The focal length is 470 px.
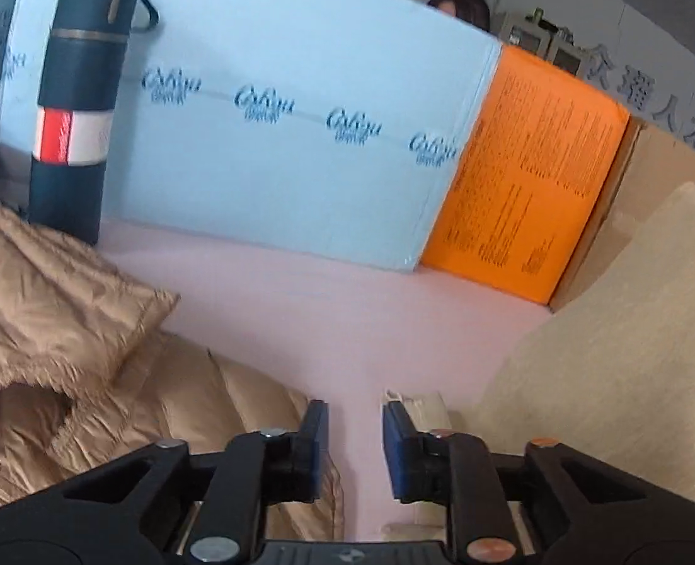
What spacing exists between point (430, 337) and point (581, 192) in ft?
0.98

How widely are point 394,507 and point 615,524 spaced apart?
7.21 inches

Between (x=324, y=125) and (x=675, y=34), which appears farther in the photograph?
(x=675, y=34)

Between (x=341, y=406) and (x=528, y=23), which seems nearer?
(x=341, y=406)

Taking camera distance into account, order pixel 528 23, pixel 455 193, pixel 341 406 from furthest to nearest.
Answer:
pixel 528 23, pixel 455 193, pixel 341 406

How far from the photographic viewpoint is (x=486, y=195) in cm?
54.4

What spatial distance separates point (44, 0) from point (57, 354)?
331mm

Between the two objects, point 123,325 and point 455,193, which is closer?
point 123,325

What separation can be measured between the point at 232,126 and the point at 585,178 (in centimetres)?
42.1

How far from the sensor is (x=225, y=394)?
0.717 ft

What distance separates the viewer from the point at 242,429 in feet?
0.67

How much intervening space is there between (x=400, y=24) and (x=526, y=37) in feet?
11.66

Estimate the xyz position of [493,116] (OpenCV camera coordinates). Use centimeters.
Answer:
(16.7, -19.3, 50.7)

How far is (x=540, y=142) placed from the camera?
0.52 meters

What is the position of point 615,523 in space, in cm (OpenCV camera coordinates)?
(4.3, 3.8, 5.9)

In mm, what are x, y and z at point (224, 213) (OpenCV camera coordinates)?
(-117, -66, 439)

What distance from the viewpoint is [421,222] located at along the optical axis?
0.50m

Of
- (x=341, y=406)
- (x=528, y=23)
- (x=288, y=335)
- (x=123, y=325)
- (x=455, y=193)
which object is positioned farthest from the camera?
(x=528, y=23)

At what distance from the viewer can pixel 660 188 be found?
496 mm

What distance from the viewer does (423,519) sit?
21.9 centimetres

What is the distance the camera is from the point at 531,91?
49.4 centimetres

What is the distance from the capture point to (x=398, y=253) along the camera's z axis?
51.4 centimetres

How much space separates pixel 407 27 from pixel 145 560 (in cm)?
44.7
